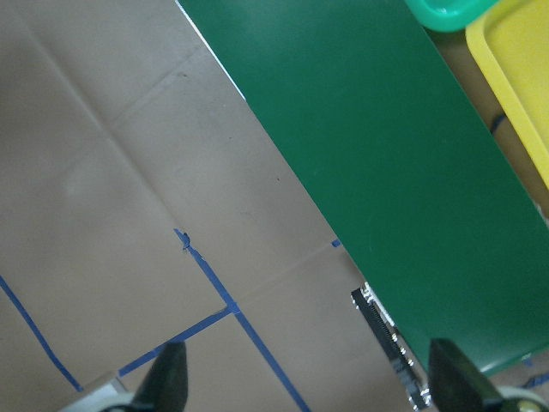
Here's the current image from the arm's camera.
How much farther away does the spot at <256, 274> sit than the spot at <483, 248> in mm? 117 mm
